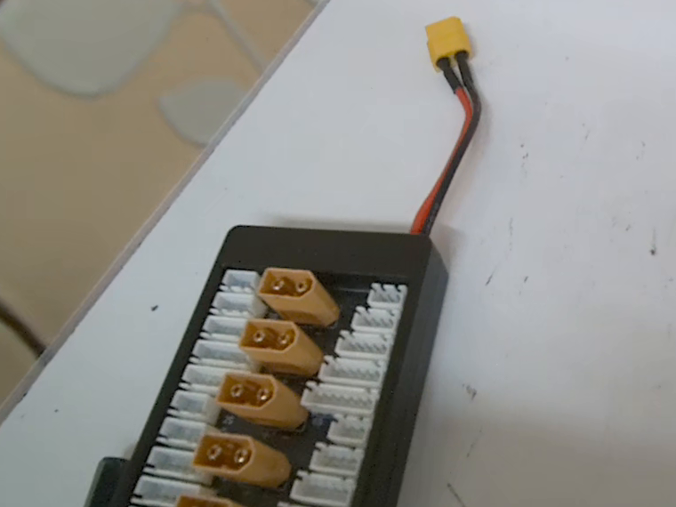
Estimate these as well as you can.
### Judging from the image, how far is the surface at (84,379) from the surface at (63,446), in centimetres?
2.0cm

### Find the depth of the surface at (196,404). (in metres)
0.177m

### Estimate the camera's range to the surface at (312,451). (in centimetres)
15.9cm

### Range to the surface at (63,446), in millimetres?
209mm

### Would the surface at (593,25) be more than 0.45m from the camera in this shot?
No

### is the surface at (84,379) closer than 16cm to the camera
No

